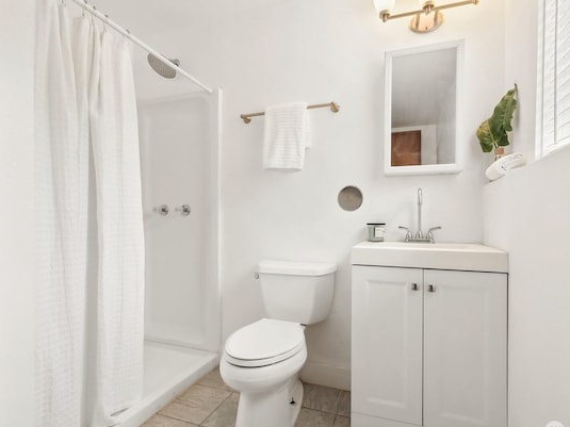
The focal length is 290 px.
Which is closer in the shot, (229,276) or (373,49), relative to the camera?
(373,49)

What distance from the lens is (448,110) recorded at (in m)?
1.46

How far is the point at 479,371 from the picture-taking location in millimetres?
1058

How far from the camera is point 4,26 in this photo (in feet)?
2.86

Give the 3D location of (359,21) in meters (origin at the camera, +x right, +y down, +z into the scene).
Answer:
(0.43, -1.10, 1.65)

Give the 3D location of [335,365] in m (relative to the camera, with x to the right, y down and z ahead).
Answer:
(0.30, 0.90, 1.65)

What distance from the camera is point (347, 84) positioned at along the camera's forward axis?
1665 mm

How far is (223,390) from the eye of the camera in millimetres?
1629

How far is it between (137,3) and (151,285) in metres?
1.88

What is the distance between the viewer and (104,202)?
4.13ft

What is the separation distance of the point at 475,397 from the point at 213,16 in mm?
2539

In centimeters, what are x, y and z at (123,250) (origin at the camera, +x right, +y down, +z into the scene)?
(-72, 17, 133)

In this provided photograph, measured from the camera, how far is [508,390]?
1.02 metres

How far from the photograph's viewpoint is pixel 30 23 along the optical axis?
940 millimetres

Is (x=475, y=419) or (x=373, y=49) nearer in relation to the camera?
(x=475, y=419)

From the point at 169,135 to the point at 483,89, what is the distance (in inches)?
76.8

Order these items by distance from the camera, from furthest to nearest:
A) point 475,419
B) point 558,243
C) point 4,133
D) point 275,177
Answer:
point 275,177, point 475,419, point 4,133, point 558,243

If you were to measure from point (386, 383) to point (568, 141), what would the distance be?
1.10m

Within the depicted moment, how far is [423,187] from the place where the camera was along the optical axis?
1.51 metres

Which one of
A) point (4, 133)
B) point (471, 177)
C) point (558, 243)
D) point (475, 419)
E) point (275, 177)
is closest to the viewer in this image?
point (558, 243)

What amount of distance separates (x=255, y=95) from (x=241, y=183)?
0.58 meters

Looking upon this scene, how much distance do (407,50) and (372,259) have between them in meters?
1.13

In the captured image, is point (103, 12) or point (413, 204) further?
point (103, 12)
